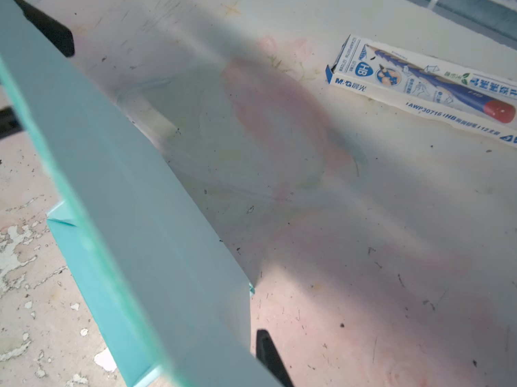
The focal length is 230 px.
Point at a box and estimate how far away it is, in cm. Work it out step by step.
Location: (493, 106)
Opposite edges: (439, 120), (455, 64)
Size in the image = √((455 − 439)² + (120 − 64)²) = 58 px
Real size ≈ 5.3 cm
Depth = focal length × real size ÷ size in the image = 230 × 5.3 ÷ 58 = 21.0 cm
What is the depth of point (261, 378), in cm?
7.1
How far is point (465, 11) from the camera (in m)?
0.26
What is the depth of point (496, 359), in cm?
17.2
